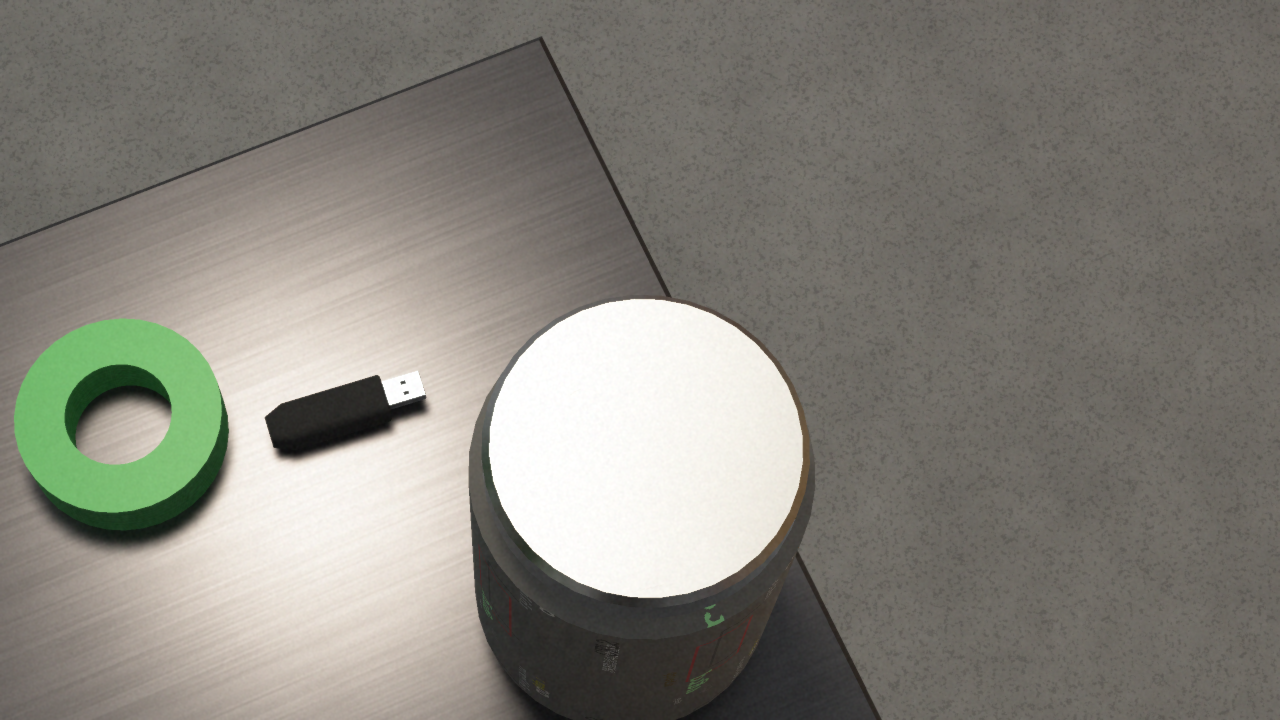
Of the plug at (341, 410) and the jar at (635, 507), the shallower in depth is the jar.
For the spot at pixel (648, 318) versus the spot at pixel (982, 530), the deeper object is the spot at pixel (982, 530).
Of the spot at pixel (675, 453) and the spot at pixel (859, 131), the lower depth value goes to the spot at pixel (675, 453).
Along the optical axis, the spot at pixel (366, 231) lies beyond the spot at pixel (504, 437) by 0.168 m.
